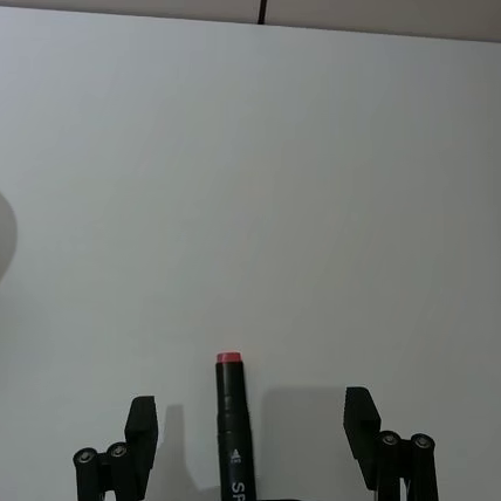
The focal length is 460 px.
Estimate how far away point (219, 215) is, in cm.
31.3
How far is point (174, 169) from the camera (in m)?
0.32
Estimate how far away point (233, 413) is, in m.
0.24
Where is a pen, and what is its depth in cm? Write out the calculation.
Pixel: (232, 429)
Endpoints: (216, 428), (251, 426)
Size in pixels = √((251 − 216)² + (428 − 426)²) = 35 px
True size ≈ 1.8 cm
Distance from the camera = focal length × true size ÷ size in pixels = 460 × 1.8 ÷ 35 = 23.7 cm
